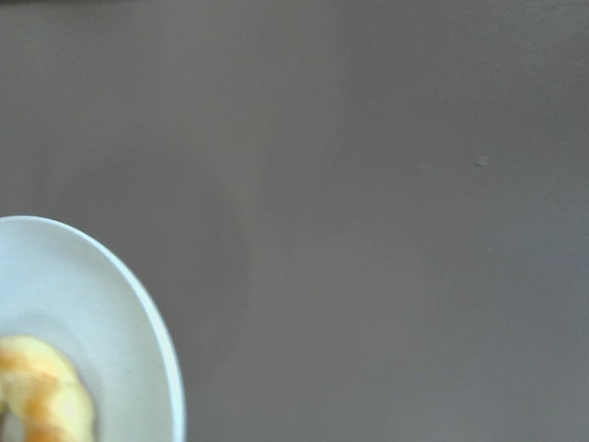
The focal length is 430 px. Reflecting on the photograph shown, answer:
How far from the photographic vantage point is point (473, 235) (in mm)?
268

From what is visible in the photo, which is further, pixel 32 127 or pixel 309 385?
pixel 32 127

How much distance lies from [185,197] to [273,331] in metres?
0.125

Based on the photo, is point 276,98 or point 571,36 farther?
point 276,98

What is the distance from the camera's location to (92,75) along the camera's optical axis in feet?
1.221

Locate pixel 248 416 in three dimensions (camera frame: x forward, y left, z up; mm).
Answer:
(313, 35, -145)

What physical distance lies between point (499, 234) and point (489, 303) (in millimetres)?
43

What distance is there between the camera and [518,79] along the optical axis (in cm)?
26.4

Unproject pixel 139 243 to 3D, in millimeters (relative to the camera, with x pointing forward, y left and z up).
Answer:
(350, 128, -20)

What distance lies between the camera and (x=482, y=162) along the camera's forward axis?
0.268m

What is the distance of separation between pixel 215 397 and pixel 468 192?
0.234 metres

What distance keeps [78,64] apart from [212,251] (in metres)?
0.213

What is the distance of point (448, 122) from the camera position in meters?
0.276

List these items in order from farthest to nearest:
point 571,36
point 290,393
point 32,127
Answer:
point 32,127
point 290,393
point 571,36

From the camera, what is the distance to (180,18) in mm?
345

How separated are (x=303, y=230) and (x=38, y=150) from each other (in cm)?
26.5

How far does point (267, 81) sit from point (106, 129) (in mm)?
151

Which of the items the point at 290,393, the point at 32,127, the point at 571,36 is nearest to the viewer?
the point at 571,36

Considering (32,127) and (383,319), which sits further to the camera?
(32,127)

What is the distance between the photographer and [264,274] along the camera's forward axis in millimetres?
313

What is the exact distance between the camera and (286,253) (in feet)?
1.010

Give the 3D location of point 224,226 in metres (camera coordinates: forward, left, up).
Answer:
(0.325, 0.055, -0.005)

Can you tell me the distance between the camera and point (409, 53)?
0.286 meters
